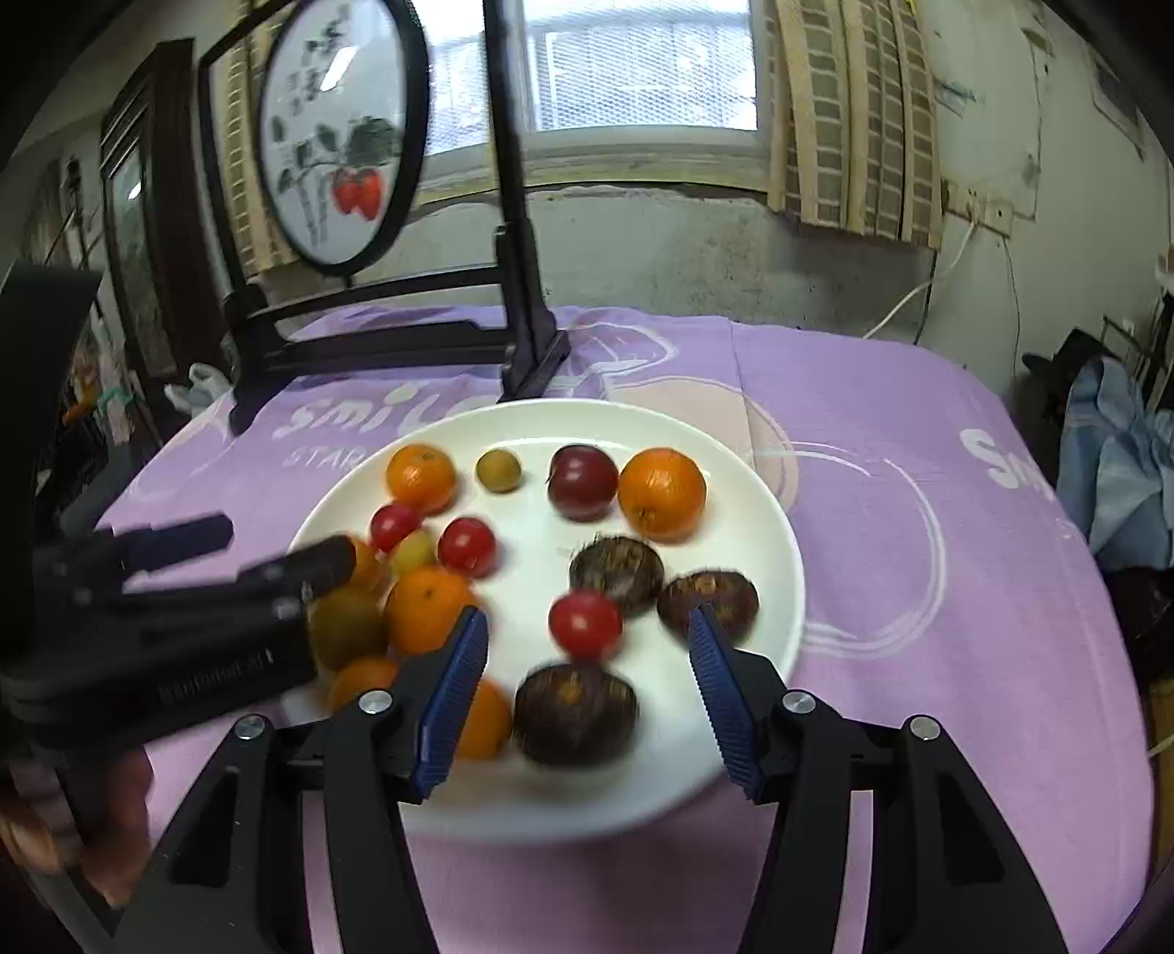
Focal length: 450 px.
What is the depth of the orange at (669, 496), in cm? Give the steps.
Real size ≈ 4.3 cm
Edge pixels: (619, 478), (702, 509)
Size in pixels = √((702 - 619)² + (509 - 478)²) = 89 px
Distance = focal length · real size / size in pixels = 450 · 4.3 / 89 = 21.7 cm
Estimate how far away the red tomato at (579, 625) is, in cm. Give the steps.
Real size ≈ 2.9 cm
Edge pixels: (548, 625), (621, 625)
Size in pixels = 621 - 548 = 73 px
Distance = focal length · real size / size in pixels = 450 · 2.9 / 73 = 17.9 cm
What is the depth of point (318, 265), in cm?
33.4
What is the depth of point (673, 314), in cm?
91.6
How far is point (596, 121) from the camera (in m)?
0.695
